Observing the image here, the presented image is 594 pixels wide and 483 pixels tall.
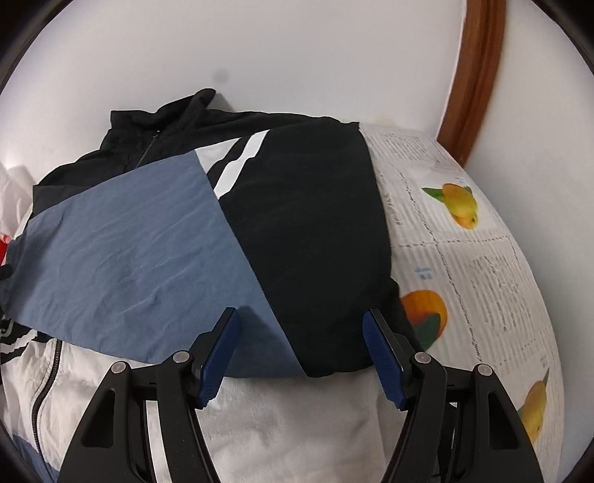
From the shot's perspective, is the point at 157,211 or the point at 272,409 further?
the point at 157,211

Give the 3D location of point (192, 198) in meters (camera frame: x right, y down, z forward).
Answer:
(-0.095, -0.048, 0.186)

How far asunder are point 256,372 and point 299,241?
3.35 inches

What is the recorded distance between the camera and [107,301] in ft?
0.410

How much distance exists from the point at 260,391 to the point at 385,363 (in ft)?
0.232

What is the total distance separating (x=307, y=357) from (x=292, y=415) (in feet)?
0.114

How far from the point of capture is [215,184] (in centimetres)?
19.6

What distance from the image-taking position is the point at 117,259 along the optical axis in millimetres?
147

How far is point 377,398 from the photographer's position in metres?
0.104

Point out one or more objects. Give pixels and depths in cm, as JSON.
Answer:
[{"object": "blue sleeve", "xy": [130, 260], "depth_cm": 14.8}, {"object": "fruit-print cloth", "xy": [464, 260], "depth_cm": 16.0}, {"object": "jacket", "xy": [308, 230], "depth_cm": 15.7}]

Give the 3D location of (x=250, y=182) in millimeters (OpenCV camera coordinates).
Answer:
(-42, -61, 192)

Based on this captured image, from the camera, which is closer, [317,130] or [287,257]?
[287,257]

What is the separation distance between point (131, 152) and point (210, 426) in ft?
1.230

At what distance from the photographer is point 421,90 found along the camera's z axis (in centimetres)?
29.2

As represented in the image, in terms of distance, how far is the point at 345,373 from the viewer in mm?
113

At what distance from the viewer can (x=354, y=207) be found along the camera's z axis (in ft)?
0.583

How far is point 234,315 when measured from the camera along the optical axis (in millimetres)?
106

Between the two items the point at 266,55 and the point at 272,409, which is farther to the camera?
the point at 266,55
